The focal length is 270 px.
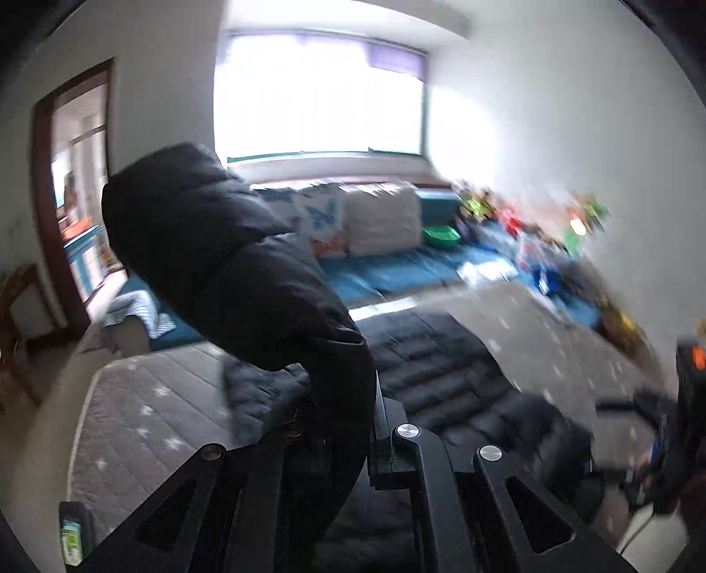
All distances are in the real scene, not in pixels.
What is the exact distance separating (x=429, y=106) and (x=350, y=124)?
3.508ft

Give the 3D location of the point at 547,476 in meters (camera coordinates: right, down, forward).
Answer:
(0.246, 0.215, 0.215)

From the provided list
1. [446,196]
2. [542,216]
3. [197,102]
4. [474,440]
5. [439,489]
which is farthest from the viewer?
[446,196]

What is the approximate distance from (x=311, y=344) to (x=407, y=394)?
0.301m

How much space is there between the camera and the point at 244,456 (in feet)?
0.216

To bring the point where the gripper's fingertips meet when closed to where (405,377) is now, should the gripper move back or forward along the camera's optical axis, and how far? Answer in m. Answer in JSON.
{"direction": "forward", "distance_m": 0.241}

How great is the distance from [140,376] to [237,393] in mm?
254

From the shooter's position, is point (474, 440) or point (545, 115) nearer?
point (474, 440)

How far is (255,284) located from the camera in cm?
8.4

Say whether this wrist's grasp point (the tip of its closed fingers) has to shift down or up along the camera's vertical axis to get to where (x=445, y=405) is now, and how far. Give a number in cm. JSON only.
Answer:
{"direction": "down", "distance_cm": 10.1}

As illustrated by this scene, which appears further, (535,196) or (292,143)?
(292,143)

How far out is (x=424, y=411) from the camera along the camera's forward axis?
322 millimetres

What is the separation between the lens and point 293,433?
7.5 cm

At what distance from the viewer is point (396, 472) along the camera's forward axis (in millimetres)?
61

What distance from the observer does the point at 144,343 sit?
0.990 meters

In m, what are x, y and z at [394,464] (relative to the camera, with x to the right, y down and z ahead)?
(0.012, 0.044, 0.064)

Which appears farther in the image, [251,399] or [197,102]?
[197,102]

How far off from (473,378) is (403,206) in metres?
1.814

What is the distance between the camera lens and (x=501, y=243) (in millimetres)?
1920

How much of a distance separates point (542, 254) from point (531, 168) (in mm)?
819

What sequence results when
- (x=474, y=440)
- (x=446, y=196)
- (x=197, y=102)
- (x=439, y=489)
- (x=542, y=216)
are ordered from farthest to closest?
(x=446, y=196)
(x=542, y=216)
(x=197, y=102)
(x=474, y=440)
(x=439, y=489)

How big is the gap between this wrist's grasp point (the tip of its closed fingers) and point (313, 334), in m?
0.056

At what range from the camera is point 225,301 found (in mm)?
85

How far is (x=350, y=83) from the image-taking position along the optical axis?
2.145 metres

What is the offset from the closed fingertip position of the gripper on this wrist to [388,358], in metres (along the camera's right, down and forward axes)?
(0.058, 0.048, 0.274)

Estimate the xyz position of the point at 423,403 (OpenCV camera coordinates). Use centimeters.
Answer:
(9.7, 13.3, 33.1)

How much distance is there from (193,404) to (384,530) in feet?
1.094
